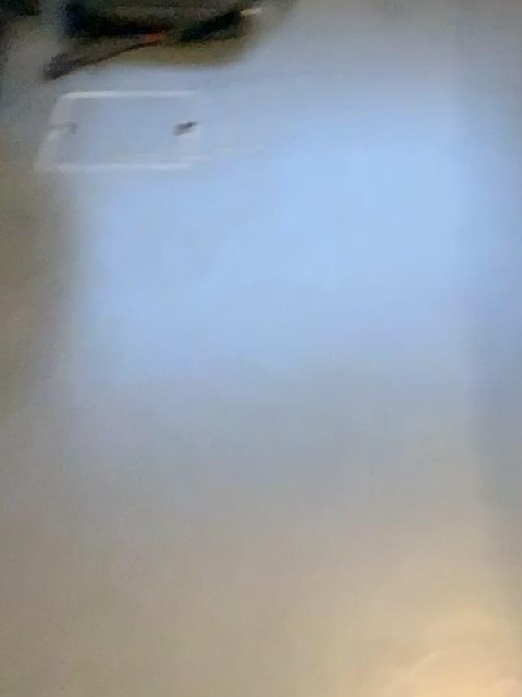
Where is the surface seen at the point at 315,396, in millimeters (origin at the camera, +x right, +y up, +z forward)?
(83, -72, 1995)

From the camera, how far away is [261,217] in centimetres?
234

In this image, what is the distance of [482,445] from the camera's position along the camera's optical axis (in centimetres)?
190

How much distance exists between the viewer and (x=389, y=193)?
2.38 meters

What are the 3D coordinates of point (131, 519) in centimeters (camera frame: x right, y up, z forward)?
(-17, -23, 183)

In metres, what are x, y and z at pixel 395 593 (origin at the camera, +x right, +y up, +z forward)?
(0.17, -0.31, 1.71)

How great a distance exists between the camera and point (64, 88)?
272 cm

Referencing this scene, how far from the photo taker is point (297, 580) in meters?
1.73

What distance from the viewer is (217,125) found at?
2.58m

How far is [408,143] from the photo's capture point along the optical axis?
2.50 meters

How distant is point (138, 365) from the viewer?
2.06 meters

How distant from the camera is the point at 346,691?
160cm
